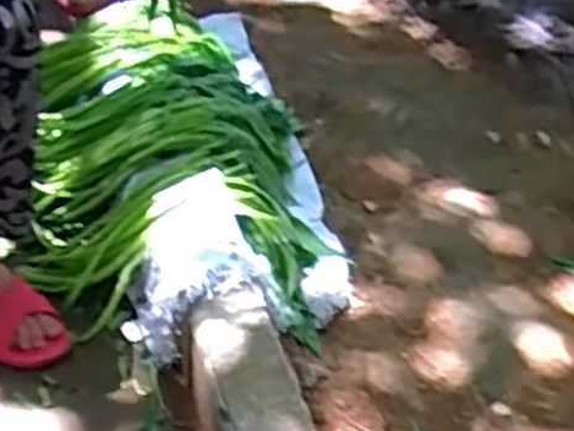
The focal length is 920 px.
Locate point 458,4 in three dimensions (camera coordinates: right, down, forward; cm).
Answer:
(30.2, -37.7, 174.9)

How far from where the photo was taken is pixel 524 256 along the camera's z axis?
53.92 inches

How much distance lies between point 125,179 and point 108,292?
0.576 feet

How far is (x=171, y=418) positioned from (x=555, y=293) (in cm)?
56.9

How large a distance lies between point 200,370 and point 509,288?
49.5 cm

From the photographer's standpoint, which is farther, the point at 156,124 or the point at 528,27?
the point at 528,27

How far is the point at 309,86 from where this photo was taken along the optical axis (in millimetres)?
1583

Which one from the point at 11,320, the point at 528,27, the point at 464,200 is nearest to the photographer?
the point at 11,320

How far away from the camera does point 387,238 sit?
4.340 feet

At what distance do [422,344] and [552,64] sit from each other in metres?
0.72

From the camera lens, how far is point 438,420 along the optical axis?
1.08m

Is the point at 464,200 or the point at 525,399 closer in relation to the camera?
the point at 525,399

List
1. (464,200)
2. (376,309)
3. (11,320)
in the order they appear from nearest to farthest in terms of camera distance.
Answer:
(11,320) → (376,309) → (464,200)

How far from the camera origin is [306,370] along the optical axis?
1.10m

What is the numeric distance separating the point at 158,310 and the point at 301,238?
0.24 meters

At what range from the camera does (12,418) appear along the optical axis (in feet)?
3.31

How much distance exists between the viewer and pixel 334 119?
153.2 cm

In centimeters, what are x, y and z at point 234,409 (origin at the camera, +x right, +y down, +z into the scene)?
(-5.3, 19.6, 91.2)

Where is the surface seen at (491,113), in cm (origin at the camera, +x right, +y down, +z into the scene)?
(33.6, -16.7, 161.1)

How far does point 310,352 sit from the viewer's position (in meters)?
1.13

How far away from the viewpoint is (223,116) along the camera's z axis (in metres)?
1.25

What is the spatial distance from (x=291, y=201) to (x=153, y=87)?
257mm
